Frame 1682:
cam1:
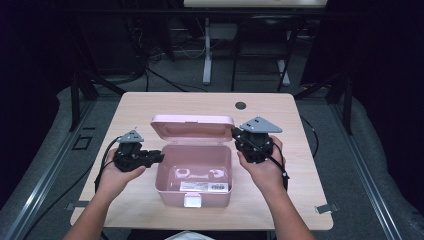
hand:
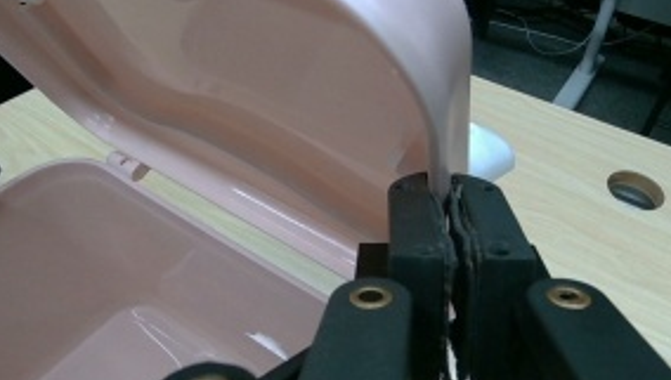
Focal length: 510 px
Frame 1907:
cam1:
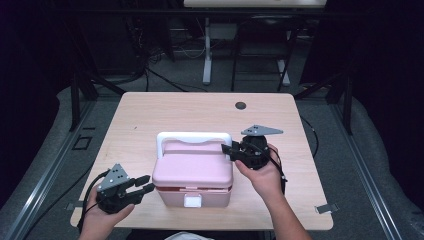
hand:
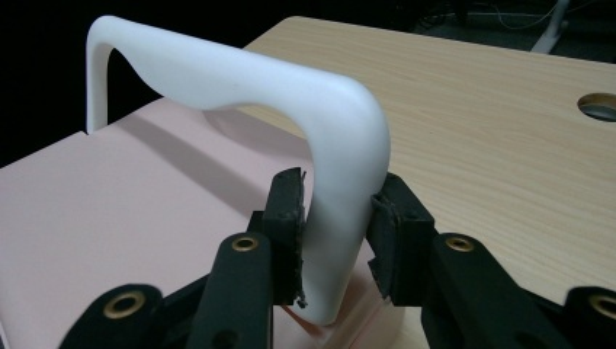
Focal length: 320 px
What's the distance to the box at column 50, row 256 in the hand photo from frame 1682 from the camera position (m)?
0.293

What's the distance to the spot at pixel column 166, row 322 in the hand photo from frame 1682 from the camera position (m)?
0.349

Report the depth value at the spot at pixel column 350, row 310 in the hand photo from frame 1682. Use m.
0.070

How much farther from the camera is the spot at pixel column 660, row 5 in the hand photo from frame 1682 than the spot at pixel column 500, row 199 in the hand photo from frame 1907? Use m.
1.083

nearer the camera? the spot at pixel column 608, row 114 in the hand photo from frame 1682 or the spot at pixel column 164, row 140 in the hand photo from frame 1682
spot at pixel column 164, row 140 in the hand photo from frame 1682

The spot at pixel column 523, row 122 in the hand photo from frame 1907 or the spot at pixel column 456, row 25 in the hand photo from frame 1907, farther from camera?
spot at pixel column 456, row 25 in the hand photo from frame 1907

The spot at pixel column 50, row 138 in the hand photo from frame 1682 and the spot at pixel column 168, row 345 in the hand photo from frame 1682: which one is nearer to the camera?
spot at pixel column 168, row 345 in the hand photo from frame 1682

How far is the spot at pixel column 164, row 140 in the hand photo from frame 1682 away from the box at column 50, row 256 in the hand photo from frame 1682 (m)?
0.098

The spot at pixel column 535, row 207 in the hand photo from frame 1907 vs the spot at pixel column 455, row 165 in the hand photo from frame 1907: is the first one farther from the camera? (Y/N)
N

